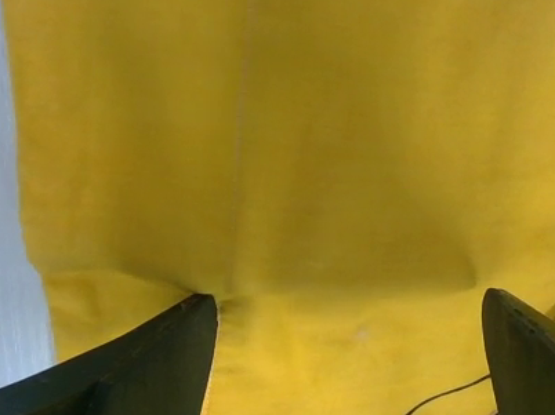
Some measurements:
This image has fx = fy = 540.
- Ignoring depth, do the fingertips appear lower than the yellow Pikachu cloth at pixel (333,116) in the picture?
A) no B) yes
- B
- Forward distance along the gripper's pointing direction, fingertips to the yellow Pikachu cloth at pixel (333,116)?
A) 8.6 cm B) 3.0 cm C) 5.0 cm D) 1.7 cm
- D
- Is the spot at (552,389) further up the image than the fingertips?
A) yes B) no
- B
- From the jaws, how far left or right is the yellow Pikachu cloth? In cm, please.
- Left 0.3 cm.
